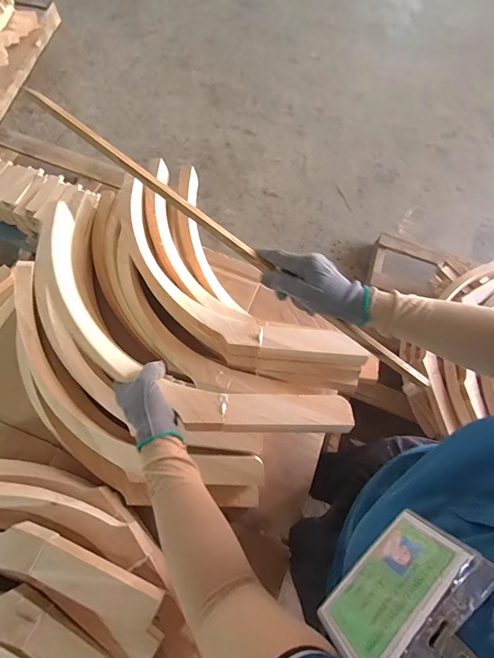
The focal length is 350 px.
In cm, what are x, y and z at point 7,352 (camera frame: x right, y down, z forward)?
(-50.7, 4.9, 73.7)

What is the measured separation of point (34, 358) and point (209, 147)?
1.55 m

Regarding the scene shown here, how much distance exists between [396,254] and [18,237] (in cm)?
165.2

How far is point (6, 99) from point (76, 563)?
2.46m

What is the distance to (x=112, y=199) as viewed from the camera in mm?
840

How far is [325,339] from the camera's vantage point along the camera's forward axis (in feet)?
1.95

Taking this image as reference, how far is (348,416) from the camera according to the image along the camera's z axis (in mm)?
485

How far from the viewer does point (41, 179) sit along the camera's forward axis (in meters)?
1.41

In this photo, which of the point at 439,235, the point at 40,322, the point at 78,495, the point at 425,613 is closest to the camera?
the point at 425,613

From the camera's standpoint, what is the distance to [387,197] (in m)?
1.76

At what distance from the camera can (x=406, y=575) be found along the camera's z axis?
0.23 meters

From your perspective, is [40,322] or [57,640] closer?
[57,640]

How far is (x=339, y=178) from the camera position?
1.81 meters

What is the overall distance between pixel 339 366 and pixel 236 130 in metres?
1.72

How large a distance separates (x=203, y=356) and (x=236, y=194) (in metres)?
1.27

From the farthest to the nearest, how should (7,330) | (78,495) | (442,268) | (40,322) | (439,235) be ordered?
(439,235), (442,268), (7,330), (40,322), (78,495)

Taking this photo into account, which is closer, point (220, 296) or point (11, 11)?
point (220, 296)

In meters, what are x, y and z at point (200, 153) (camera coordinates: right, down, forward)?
(-0.240, -0.899, 1.780)

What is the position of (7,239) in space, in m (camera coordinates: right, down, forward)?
(-1.045, -0.391, 1.519)

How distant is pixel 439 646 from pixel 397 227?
1.81 meters

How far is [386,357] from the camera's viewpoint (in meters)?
0.45

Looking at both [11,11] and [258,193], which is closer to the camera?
[258,193]

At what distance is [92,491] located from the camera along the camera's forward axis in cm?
60.2
